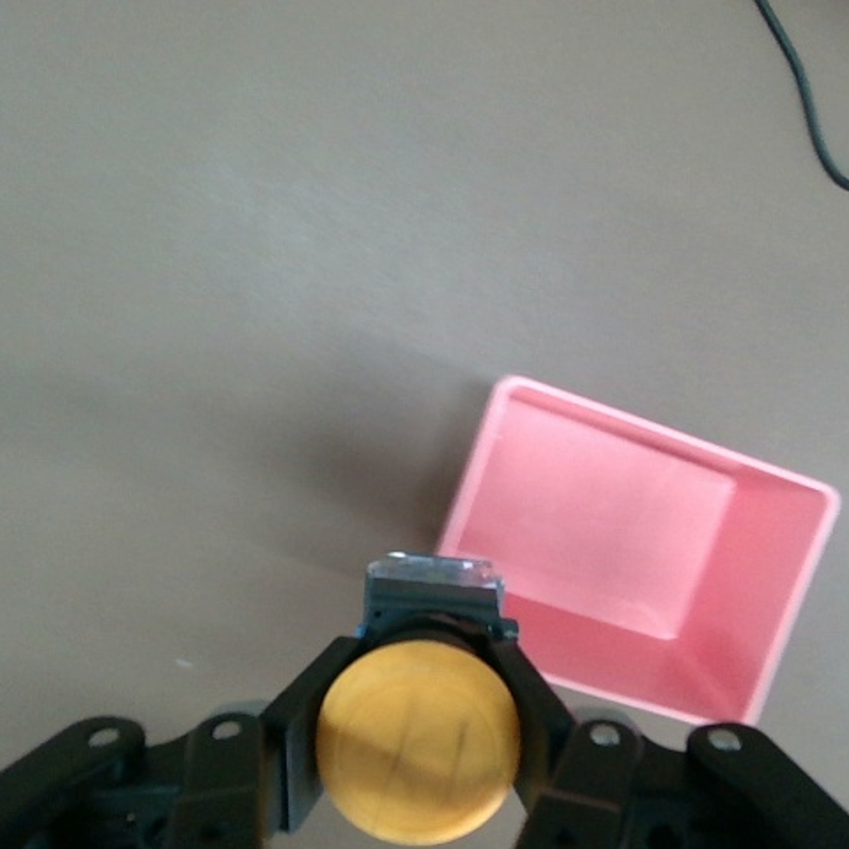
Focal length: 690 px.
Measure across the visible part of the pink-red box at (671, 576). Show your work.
True size ≈ 14.5 cm
Endpoints: (454, 499), (793, 619)
Size in pixels = √((793 - 454)² + (619 - 499)²) = 360 px
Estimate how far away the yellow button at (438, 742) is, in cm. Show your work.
True size ≈ 3.7 cm
Endpoints: (317, 742), (519, 742)
Size in pixels = 519 - 317 = 202 px
Distance from the camera = focal length · true size / size in pixels = 690 · 3.7 / 202 = 12.6 cm
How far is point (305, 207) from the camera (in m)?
0.31
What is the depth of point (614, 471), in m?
0.33
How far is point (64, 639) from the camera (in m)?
0.32
